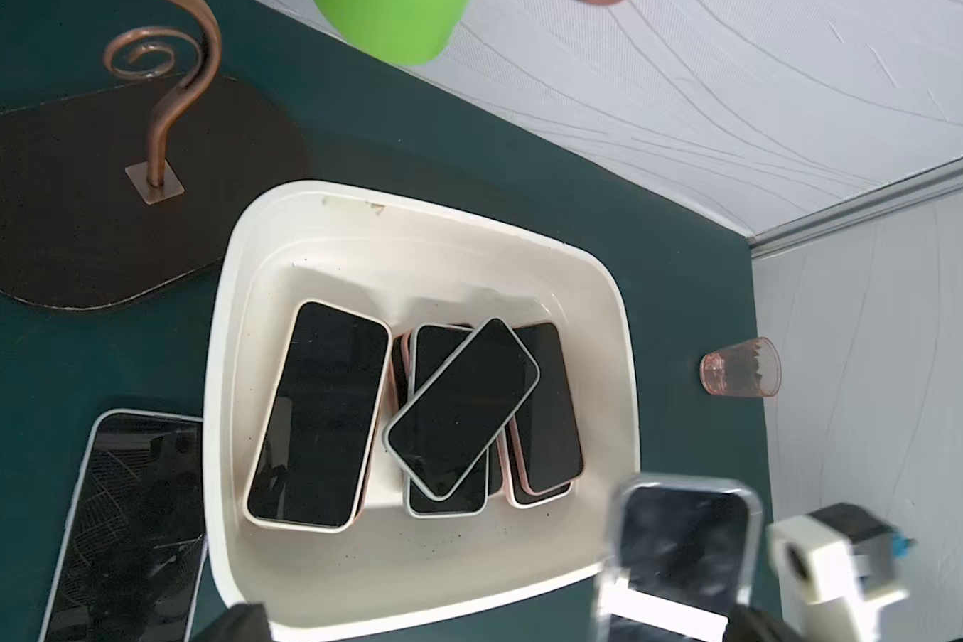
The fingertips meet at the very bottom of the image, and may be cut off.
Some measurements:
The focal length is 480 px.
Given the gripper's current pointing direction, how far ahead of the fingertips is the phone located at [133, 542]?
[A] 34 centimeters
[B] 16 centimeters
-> [B]
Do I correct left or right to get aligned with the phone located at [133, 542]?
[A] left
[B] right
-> [A]
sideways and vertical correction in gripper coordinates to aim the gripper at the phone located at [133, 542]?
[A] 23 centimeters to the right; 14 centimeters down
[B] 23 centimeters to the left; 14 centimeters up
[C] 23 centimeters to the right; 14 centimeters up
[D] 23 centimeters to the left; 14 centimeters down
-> [D]
